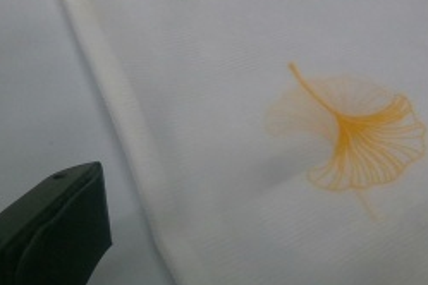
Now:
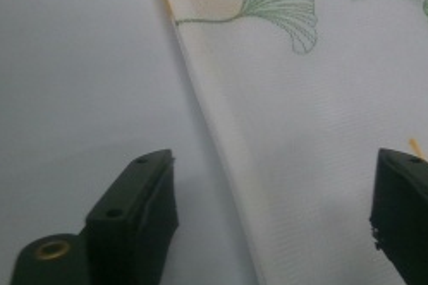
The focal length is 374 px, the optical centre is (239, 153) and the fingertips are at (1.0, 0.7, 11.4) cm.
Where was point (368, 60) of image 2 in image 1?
out of view
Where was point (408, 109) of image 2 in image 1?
[287, 37]
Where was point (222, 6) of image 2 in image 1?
out of view
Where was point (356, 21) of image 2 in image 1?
out of view
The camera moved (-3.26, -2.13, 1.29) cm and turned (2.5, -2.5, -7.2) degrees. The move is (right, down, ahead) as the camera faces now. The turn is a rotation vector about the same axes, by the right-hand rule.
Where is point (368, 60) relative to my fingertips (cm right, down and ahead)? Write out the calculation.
In image 1: out of view, so can't triangulate
Depth by eye ≈ 15.0 cm
Right of the camera = (x − centre x) × depth / focal length = (368 − 239) × 15.0 / 374 = 5.2 cm
Down from the camera = (y − centre y) × depth / focal length = (60 − 153) × 15.0 / 374 = -3.7 cm
Offset = (right, down, depth) − fingertips = (5.2, -3.7, 15.0) − (1.0, 0.7, 11.4) = (4.2, -4.4, 3.6) cm
Between the fingers? no
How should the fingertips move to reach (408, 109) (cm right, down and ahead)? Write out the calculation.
In image 1: (287, 37)
Lens distortion: small
Without the rotation = (287, 37) rotated by (-2.5, 2.5, 7.2) degrees = (316, 62)
Shift in x = 316 − 408 = -92 px
Pixels from centre = 316 − 239 = 77 px
Depth = (focal length × move right − pixels from centre × move ahead) / shift = (374 × (-3.26) − 77 × 1.29) / (-92) = (-1219.24 − 99.33) / (-92) = -1318.57 / (-92) = 14.3 cm
Right of the camera = (x − centre x) × depth / focal length = (408 − 239) × 14.3 / 374 = 6.5 cm
Down from the camera = (y − centre y) × depth / focal length = (109 − 153) × 14.3 / 374 = -1.7 cm
Offset = (right, down, depth) − fingertips = (6.5, -1.7, 14.3) − (1.0, 0.7, 11.4) = (5.5, -2.4, 2.9) cm
Between the fingers? no
